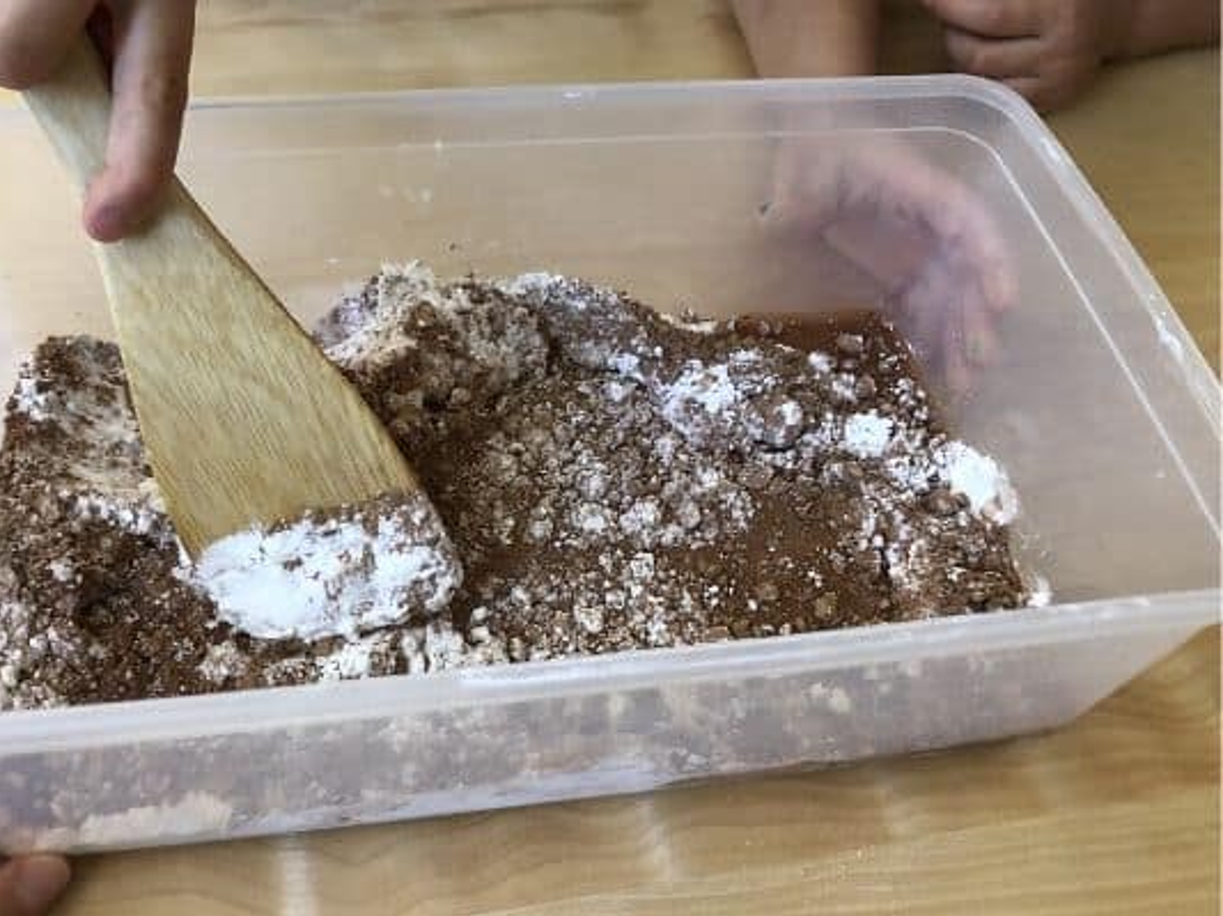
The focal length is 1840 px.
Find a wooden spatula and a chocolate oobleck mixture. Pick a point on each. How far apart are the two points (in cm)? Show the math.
Wooden spatula: pixel (219, 356), depth ≈ 42.3 cm
Chocolate oobleck mixture: pixel (524, 503), depth ≈ 47.2 cm
Difference across the image ≈ 7.8 cm
Depth difference = 47.2 - 42.3 = 4.9 cm
Total distance = √(difference across the image² + depth difference²) = √(7.8² + 4.9²) = 9.2 cm
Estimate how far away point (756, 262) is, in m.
0.54
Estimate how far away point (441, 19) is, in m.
0.59
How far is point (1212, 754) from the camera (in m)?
0.45
